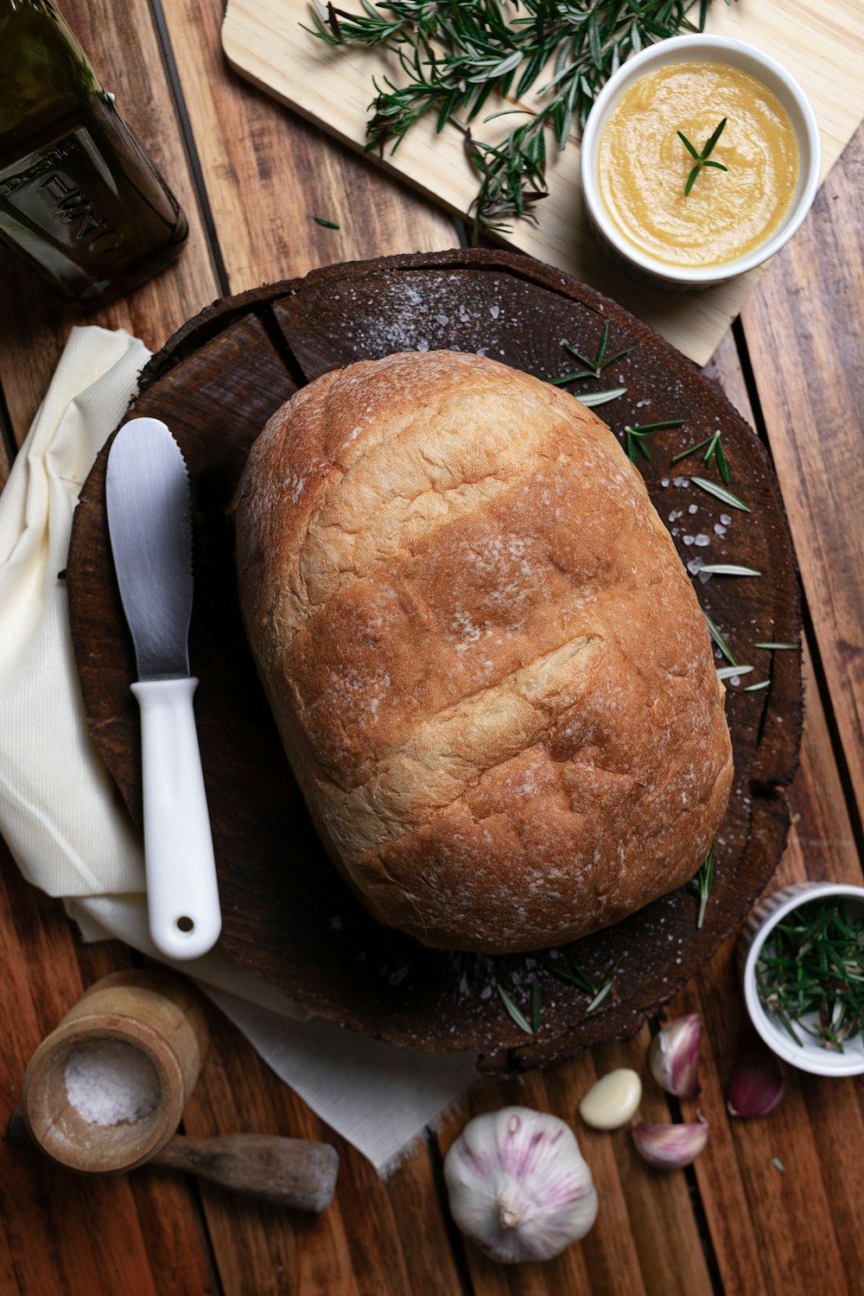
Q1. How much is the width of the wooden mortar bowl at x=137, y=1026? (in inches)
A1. Maybe 2.3 in.

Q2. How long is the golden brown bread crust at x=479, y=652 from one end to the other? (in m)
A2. 0.206 m end to end.

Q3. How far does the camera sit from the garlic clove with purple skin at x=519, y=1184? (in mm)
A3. It's about 504 mm away.

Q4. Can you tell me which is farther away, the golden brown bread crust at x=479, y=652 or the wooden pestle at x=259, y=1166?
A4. I think the wooden pestle.

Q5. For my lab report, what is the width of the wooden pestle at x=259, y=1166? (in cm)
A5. Best guess: 2.6 cm.

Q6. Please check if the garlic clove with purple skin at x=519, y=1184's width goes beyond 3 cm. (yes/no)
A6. Yes.

